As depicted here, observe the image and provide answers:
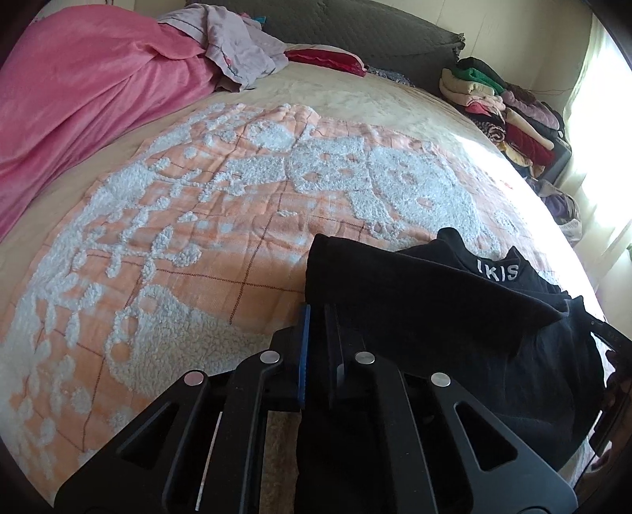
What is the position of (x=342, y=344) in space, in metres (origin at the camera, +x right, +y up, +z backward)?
(0.010, -0.034, -0.086)

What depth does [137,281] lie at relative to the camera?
0.14 metres

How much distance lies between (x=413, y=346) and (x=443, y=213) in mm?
203

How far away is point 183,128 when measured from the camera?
29.7 cm

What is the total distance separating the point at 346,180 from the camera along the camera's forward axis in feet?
0.89

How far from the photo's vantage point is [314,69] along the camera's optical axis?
35.03 inches

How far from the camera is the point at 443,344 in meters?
0.14

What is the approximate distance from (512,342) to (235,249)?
23.2 centimetres

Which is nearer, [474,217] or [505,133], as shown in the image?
[474,217]

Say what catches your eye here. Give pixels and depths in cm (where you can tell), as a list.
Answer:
- pink cover (78, 99)
- small black garment (434, 316): 14.4 cm
- lilac garment (241, 47)
- grey headboard (354, 27)

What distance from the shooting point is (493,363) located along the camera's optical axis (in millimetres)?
134

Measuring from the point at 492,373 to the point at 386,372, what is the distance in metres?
0.14

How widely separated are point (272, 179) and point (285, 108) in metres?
0.19

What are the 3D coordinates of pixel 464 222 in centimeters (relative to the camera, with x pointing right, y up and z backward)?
(19.8, 3.9, -27.9)

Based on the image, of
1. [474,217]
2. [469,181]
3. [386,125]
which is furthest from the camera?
[386,125]

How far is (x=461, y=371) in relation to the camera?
0.427ft

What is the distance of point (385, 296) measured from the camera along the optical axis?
5.66 inches

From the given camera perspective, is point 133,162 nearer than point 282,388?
No
